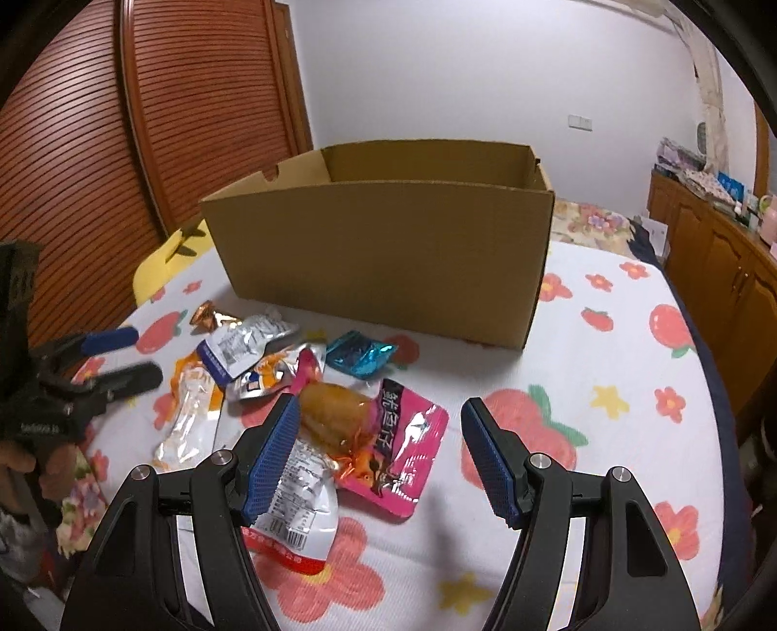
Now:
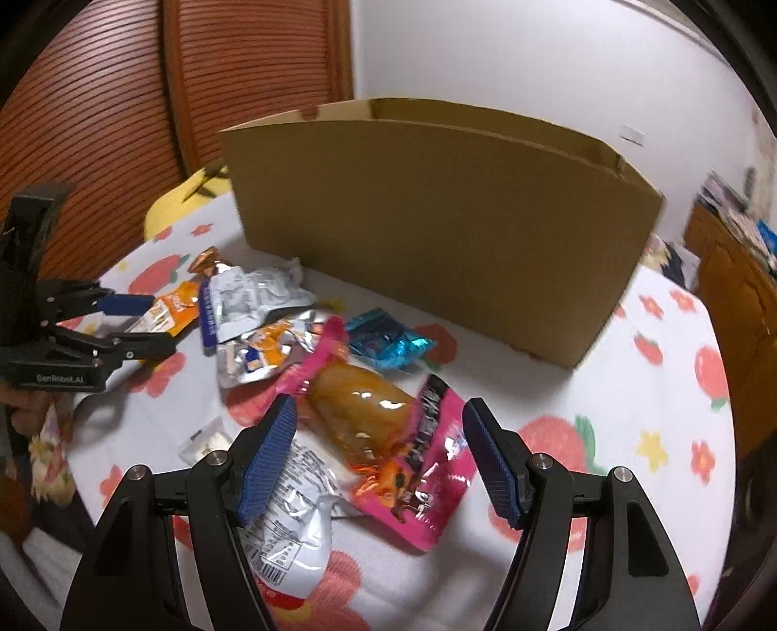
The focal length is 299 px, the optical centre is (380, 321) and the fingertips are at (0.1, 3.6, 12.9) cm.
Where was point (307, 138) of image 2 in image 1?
[273, 203]
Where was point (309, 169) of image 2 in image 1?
[276, 229]
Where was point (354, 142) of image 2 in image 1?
[313, 201]
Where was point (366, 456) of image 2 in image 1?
[343, 447]
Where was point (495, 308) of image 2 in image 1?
[442, 312]
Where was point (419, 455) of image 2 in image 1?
[387, 443]
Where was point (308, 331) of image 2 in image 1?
[296, 356]
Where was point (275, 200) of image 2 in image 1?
[253, 256]
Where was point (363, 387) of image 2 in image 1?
[331, 397]
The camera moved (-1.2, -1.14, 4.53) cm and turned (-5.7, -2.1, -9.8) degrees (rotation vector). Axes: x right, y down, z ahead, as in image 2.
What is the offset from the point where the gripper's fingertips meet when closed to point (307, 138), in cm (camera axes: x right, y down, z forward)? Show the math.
Same point in image 1: (273, 203)
Lens distortion: too large to triangulate
Depth by eye ≈ 15.0 cm
Right of the camera ≈ -4.4 cm
Down from the camera ≈ -10.9 cm
Offset = (right, down, depth) − fingertips = (-4.4, -10.9, 15.0) − (0.1, 3.6, 12.9) = (-4.5, -14.5, 2.1) cm
Between the fingers? no
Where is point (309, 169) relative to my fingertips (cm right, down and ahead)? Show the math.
Same point in image 1: (276, 229)
Lens distortion: too large to triangulate
Depth by eye ≈ 16.6 cm
Right of the camera ≈ -4.5 cm
Down from the camera ≈ -9.5 cm
Offset = (right, down, depth) − fingertips = (-4.5, -9.5, 16.6) − (0.1, 3.6, 12.9) = (-4.6, -13.1, 3.7) cm
Between the fingers? no
